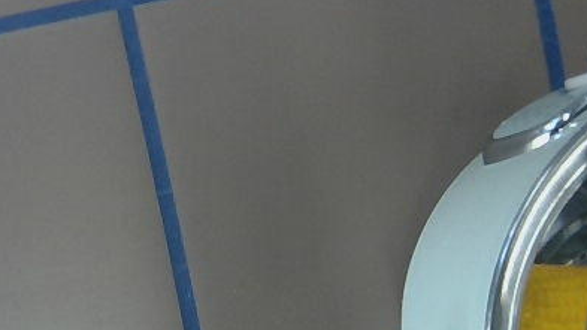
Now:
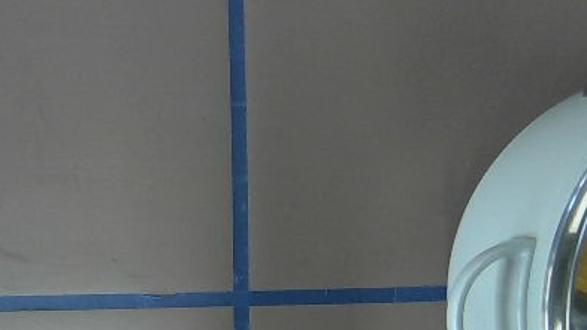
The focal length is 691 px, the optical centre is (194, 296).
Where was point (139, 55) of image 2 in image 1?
[55, 161]
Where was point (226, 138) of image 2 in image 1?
[158, 228]
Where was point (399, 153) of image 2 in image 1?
[339, 212]
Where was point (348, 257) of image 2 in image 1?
[306, 328]
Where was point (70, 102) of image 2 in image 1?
out of view
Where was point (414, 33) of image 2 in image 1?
[331, 89]
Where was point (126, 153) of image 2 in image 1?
[58, 260]
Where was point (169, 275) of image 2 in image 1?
out of view
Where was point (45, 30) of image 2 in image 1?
out of view
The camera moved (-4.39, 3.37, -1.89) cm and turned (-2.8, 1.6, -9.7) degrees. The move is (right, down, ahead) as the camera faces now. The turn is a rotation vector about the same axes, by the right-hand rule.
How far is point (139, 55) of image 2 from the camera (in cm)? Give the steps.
In image 1: (55, 161)
Lens distortion: small
Corrected for the turn = (55, 161) rotated by (2.8, -1.6, 9.7) degrees = (61, 101)
Parallax in x = 61 - 139 = -78 px
Pixels from centre = 61 - 194 = -133 px
Depth = (focal length × move right - pixels from centre × move ahead) / parallax = (691 × (-4.39) - (-133) × (-1.89)) / (-78) = (-3033.49 - 251.37) / (-78) = -3284.86 / (-78) = 42.1 cm
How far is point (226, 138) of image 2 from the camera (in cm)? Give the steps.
In image 1: (158, 228)
Lens distortion: small
Corrected for the turn = (158, 228) rotated by (2.8, -1.6, 9.7) degrees = (153, 187)
Parallax in x = 153 - 226 = -73 px
Pixels from centre = 153 - 194 = -41 px
Depth = (focal length × move right - pixels from centre × move ahead) / parallax = (691 × (-4.39) - (-41) × (-1.89)) / (-73) = (-3033.49 - 77.49) / (-73) = -3110.98 / (-73) = 42.6 cm
